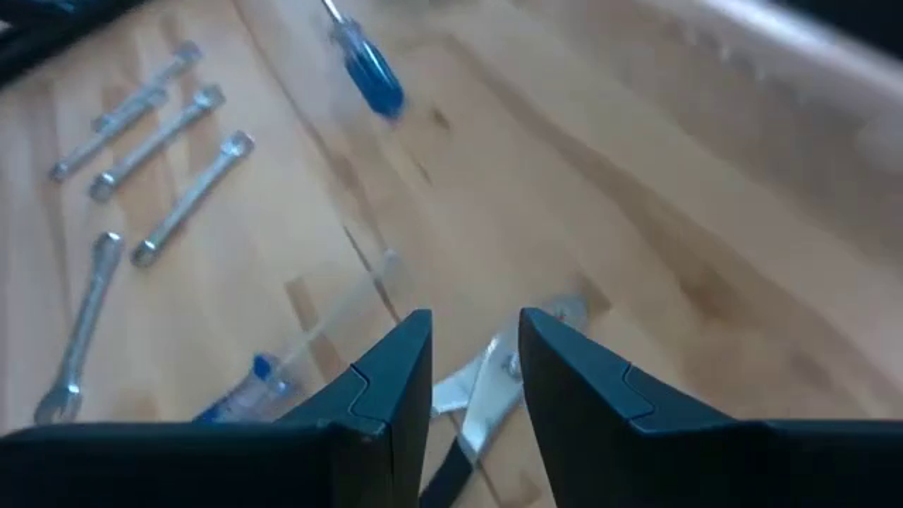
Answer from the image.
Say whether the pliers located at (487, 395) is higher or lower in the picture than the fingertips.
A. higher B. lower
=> B. lower
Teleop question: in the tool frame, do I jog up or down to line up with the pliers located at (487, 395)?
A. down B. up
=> A. down
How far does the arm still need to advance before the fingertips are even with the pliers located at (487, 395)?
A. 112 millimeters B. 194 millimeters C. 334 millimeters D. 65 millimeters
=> D. 65 millimeters
